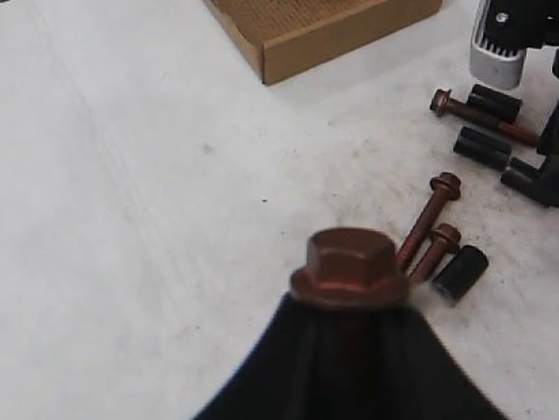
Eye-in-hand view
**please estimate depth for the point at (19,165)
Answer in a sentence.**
The point at (19,165) sits about 43.2 cm away.

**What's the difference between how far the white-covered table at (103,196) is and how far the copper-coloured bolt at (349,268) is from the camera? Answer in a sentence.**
It's 31.1 cm deeper.

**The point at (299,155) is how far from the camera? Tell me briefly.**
43.0 cm or so.

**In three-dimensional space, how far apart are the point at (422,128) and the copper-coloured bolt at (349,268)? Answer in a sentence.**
I'd say 34.7 cm.

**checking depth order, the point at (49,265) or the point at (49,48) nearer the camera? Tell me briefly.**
the point at (49,265)

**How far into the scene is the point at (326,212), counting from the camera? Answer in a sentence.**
I'd estimate 40.8 cm.

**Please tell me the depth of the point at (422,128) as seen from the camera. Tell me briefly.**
About 43.8 cm.

